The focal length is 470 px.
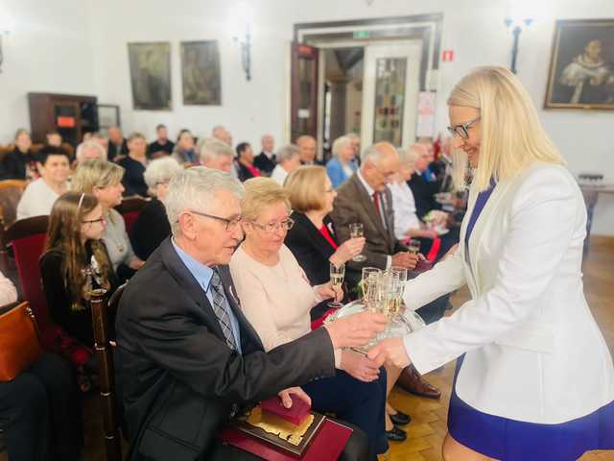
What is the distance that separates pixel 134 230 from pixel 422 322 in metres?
2.24

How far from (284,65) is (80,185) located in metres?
6.49

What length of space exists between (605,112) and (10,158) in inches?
371

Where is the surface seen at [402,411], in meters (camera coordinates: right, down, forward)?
(0.56, 1.06, 2.76)

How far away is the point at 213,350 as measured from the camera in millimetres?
1348

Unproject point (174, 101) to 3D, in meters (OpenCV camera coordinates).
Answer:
(-2.78, -2.70, 9.87)

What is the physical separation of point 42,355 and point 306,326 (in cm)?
118

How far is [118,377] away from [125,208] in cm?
220

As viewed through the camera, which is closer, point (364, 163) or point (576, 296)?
point (576, 296)

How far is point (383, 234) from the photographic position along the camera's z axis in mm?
3494

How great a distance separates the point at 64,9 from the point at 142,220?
858 centimetres

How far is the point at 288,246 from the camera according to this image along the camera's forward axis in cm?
273

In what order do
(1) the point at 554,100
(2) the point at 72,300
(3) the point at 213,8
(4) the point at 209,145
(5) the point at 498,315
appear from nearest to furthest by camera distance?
(5) the point at 498,315 → (2) the point at 72,300 → (4) the point at 209,145 → (1) the point at 554,100 → (3) the point at 213,8

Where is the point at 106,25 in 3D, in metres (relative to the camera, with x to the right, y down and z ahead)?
(-4.28, -4.37, 10.05)

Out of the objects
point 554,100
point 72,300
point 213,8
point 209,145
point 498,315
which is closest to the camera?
point 498,315

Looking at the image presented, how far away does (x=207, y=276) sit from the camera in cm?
155

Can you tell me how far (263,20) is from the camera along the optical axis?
872 centimetres

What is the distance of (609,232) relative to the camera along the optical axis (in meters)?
7.16

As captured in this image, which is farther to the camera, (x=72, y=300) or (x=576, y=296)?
(x=72, y=300)

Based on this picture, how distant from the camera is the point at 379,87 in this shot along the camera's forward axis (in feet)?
28.5

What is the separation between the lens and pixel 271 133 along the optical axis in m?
9.21

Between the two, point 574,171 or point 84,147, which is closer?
point 84,147

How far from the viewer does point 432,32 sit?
24.8 ft
